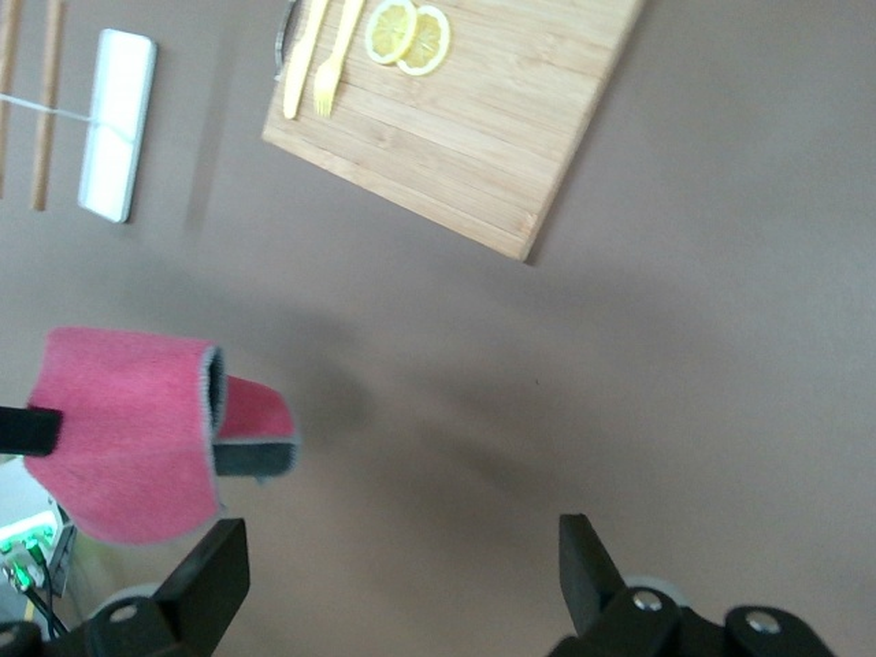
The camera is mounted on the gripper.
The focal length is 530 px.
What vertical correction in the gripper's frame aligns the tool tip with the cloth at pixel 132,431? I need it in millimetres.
24 down
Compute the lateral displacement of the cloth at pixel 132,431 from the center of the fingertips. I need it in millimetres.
184 left
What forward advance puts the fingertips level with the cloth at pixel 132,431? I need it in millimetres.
171
